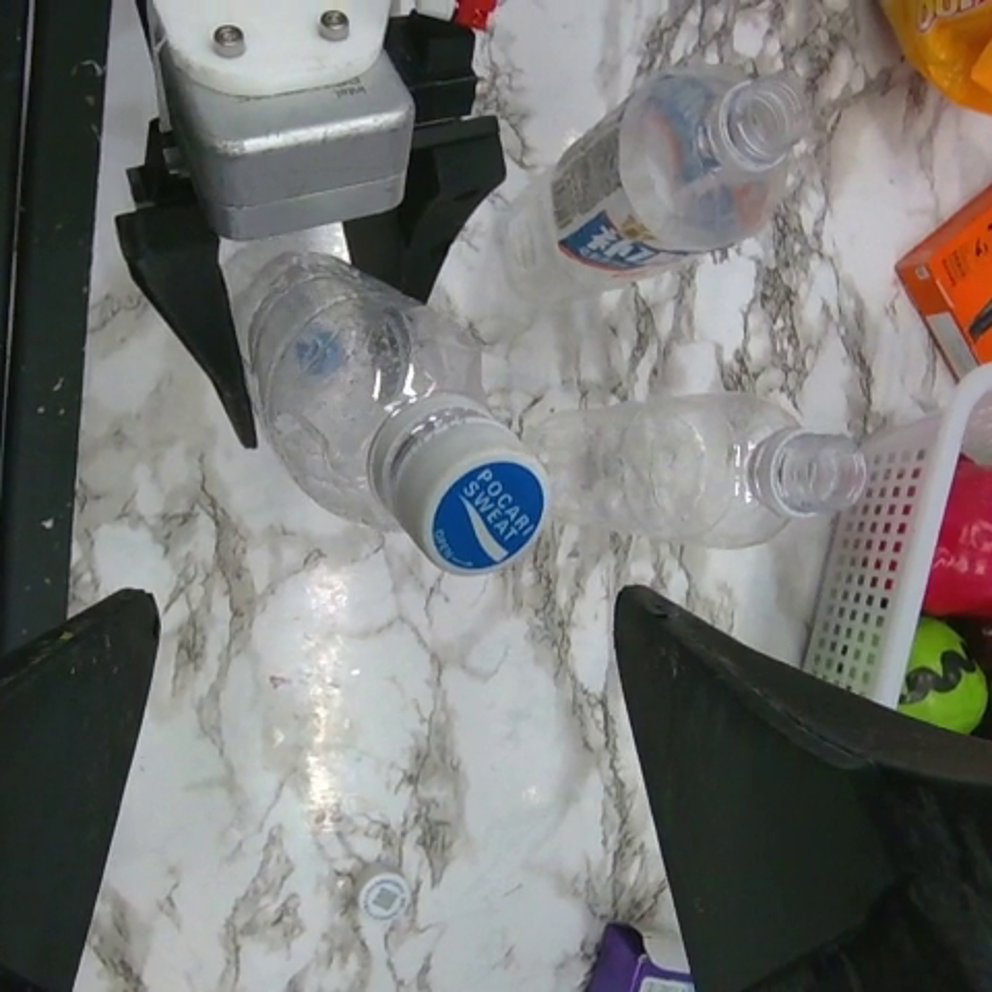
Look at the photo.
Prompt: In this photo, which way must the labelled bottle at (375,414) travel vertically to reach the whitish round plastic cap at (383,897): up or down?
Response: Down

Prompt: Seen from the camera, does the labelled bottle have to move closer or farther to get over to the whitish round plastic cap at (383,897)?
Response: Farther

